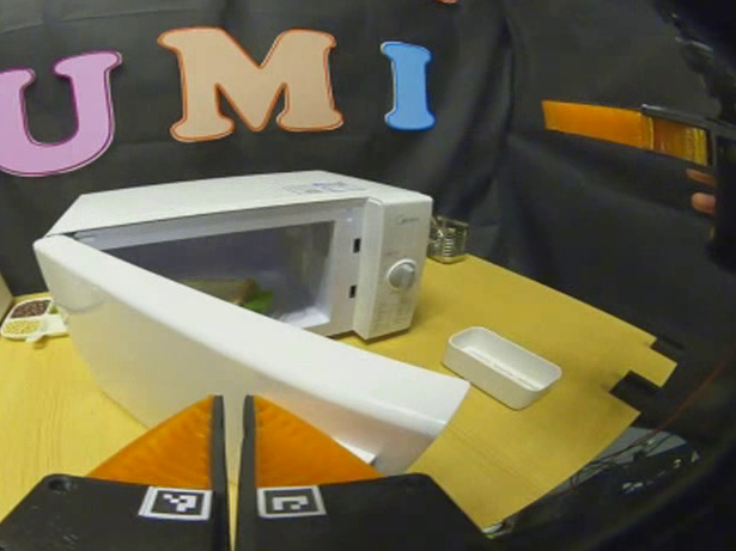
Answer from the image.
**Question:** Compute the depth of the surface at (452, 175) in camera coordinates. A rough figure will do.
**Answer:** about 0.96 metres

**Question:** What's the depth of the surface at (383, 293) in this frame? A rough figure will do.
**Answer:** about 0.48 metres

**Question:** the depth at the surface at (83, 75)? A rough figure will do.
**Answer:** about 0.43 metres

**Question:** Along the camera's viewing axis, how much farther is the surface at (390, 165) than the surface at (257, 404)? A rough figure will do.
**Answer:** about 0.73 metres

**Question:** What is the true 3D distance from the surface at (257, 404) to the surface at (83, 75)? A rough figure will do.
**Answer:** about 0.68 metres

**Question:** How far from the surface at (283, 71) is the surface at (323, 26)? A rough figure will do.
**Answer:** about 0.16 metres

